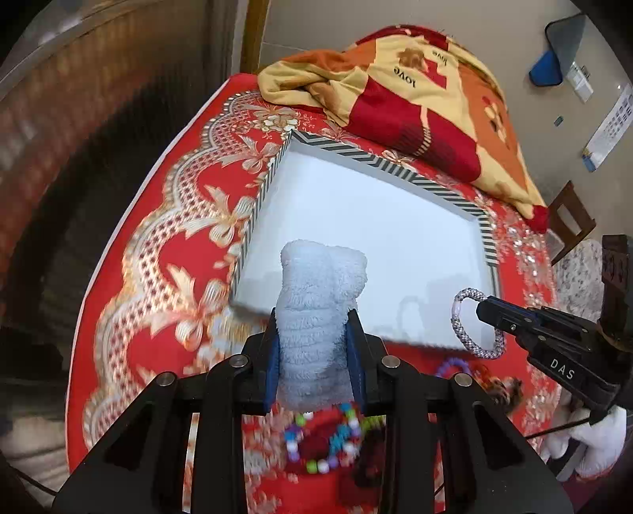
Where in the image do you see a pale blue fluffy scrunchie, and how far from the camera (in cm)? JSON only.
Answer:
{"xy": [321, 300], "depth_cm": 10.3}

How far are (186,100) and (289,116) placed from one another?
0.28 metres

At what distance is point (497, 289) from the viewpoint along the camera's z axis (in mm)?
273

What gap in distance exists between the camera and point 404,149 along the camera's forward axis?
1.197 feet

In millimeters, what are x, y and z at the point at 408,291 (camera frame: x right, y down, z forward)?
(108, 37, 264)

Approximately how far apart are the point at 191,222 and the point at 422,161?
38.6 cm

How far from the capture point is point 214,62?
1.373 ft

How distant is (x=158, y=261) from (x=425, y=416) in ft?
0.81

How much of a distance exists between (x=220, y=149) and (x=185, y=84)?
284 millimetres

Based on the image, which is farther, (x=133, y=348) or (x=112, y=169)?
(x=112, y=169)

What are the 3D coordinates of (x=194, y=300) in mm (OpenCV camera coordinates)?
(-109, 38, 204)

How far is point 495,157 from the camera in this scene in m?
0.39

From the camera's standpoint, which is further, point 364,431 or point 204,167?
point 204,167

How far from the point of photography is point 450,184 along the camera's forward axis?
1.266 feet

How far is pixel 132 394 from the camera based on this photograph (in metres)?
0.15

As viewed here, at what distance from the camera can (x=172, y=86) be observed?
1.085 ft

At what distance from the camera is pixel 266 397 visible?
67 mm

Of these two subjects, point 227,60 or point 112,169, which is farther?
point 227,60
